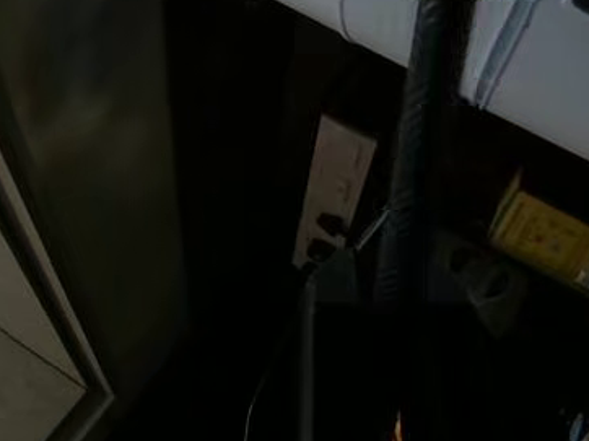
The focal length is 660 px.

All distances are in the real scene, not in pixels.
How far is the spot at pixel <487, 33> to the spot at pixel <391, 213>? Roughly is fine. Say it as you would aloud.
Twenty-eight centimetres

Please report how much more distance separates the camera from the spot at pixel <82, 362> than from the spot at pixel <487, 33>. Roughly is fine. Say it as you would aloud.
Fifty-one centimetres

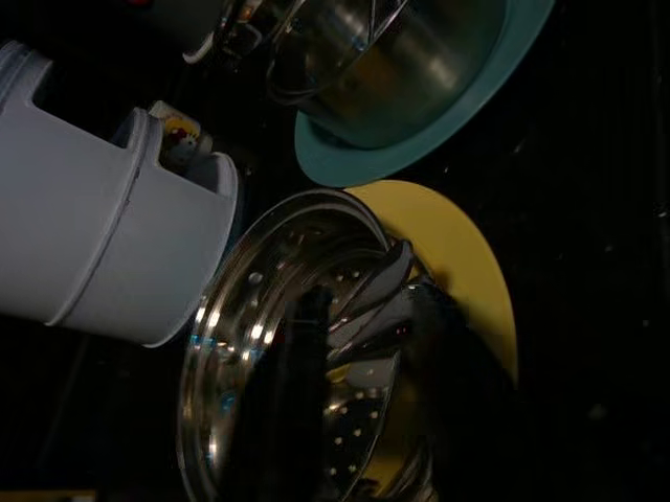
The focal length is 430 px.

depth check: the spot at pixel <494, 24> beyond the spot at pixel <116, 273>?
No

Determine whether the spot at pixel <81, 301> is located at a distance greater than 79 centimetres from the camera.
No

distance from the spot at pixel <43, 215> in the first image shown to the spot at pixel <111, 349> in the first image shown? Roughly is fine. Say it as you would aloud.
Thirty-one centimetres

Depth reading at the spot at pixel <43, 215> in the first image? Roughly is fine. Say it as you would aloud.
Fifty-seven centimetres

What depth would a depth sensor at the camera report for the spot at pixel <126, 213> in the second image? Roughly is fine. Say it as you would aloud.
Thirty-five centimetres

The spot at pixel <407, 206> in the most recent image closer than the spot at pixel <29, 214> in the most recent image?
Yes

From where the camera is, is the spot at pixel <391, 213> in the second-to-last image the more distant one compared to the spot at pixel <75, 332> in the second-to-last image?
No

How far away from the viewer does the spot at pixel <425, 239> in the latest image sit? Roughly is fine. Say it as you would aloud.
Twenty-two centimetres

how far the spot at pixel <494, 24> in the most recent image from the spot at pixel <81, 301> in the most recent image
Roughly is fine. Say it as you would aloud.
Thirty-six centimetres

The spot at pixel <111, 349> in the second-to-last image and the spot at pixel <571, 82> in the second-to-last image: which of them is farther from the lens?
The spot at pixel <111, 349> in the second-to-last image

